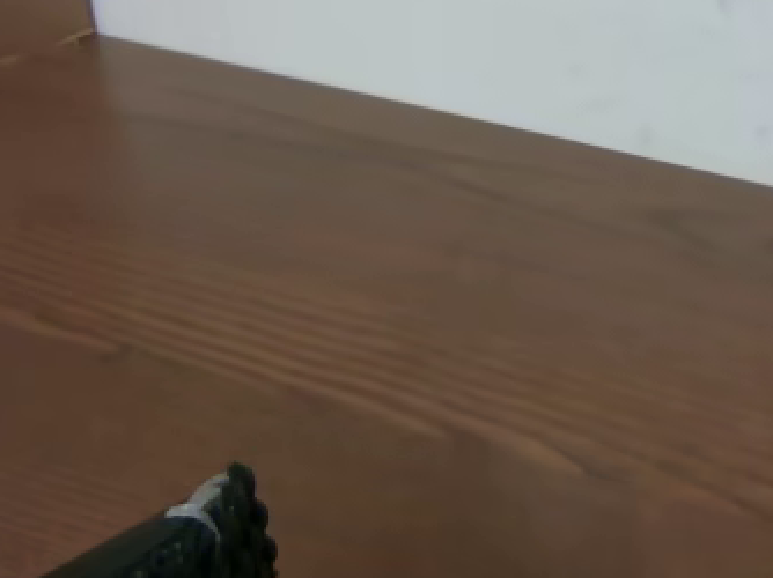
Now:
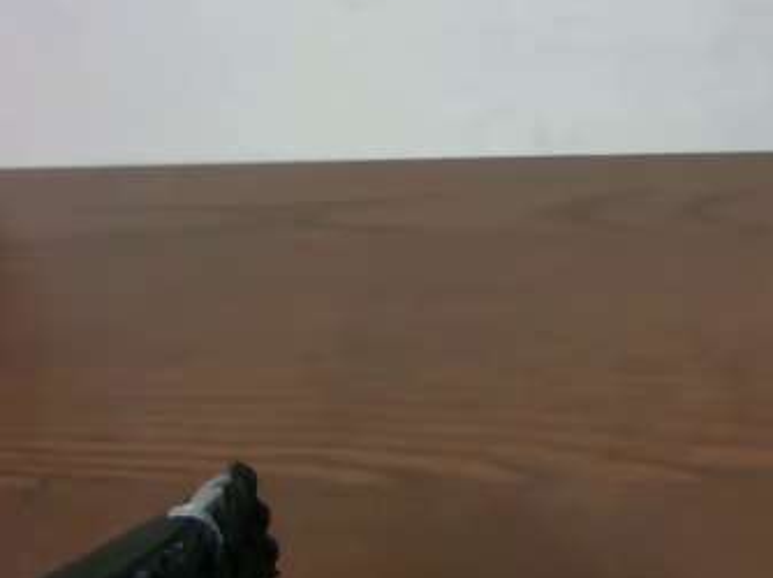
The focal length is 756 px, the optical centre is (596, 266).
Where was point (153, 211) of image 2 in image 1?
[261, 116]
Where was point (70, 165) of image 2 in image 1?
[191, 52]
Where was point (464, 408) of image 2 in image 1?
[529, 384]
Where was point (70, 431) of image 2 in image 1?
[154, 308]
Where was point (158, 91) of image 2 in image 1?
[292, 3]
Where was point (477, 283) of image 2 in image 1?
[560, 265]
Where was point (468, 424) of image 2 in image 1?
[531, 401]
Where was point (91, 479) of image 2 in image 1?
[166, 360]
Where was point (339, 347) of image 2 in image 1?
[417, 294]
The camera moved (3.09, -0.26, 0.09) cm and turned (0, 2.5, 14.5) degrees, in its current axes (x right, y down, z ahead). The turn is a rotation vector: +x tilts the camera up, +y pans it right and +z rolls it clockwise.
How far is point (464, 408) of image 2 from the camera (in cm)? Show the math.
Same point in image 1: (529, 384)
Lens distortion: small
Without the rotation = (529, 384) rotated by (0, -2.5, -14.5) degrees = (528, 402)
Parallax in x = 528 - 464 = 64 px
Pixels from centre = 528 - 596 = -68 px
Depth = (focal length * move right - pixels from centre * move ahead) / parallax = (756 * 3.09 - (-68) * 0.09) / 64 = (2336.04 - (-6.12)) / 64 = 2342.16 / 64 = 36.6 cm
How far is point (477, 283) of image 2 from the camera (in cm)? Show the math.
Same point in image 1: (560, 265)
Lens distortion: small
Without the rotation = (560, 265) rotated by (0, -2.5, -14.5) degrees = (528, 278)
Parallax in x = 528 - 477 = 51 px
Pixels from centre = 528 - 596 = -68 px
Depth = (focal length * move right - pixels from centre * move ahead) / parallax = (756 * 3.09 - (-68) * 0.09) / 51 = (2336.04 - (-6.12)) / 51 = 2342.16 / 51 = 45.9 cm
